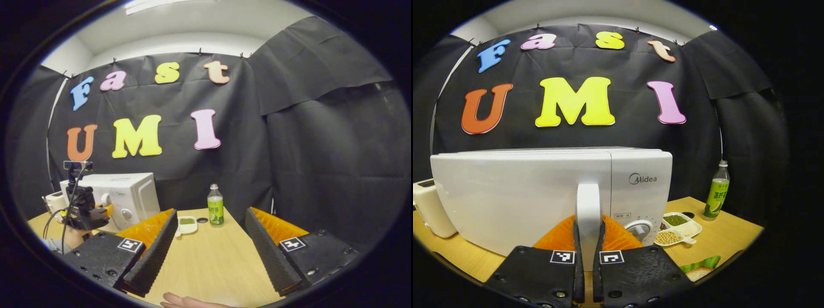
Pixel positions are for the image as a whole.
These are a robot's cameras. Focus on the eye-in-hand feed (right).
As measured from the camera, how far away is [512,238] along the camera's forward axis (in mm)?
105

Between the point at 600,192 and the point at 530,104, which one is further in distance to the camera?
the point at 530,104

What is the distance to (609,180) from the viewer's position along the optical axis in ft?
0.44

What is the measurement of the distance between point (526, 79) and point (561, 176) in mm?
660

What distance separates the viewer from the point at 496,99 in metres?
0.40

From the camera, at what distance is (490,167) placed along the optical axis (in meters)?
0.10

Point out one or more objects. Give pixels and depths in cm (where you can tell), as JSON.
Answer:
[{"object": "food", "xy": [699, 271]}, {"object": "microwave handle", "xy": [588, 210], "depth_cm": 10.7}, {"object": "toaster", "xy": [428, 207]}, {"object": "microwave oven", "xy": [511, 196], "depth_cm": 10.6}]

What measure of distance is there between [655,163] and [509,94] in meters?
0.68

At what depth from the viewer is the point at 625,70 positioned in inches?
23.36

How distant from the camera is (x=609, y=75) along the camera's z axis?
0.57 meters

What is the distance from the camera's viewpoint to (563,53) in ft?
1.65

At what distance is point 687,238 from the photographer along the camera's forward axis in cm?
22.8

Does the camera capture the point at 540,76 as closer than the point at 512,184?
No

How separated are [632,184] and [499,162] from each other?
0.473 ft

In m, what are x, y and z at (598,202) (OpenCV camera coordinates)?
(-0.016, 0.049, 0.113)

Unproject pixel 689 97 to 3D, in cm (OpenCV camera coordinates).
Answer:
(44.3, -37.5, 67.9)

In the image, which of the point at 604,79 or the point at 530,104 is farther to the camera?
the point at 604,79

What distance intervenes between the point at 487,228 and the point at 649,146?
23.94 inches
